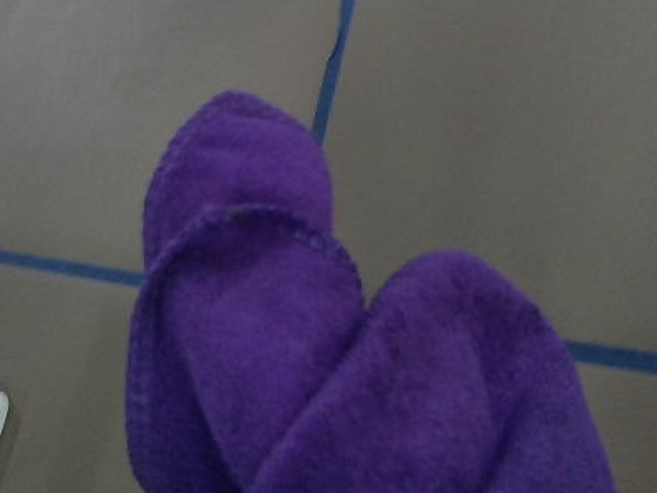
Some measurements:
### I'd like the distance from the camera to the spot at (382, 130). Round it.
18 in

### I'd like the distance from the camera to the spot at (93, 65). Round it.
22 in

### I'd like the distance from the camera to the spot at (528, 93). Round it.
17 in

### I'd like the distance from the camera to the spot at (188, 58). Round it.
21 in

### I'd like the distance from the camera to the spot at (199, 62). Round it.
21 in

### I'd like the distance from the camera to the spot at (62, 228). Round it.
21 in

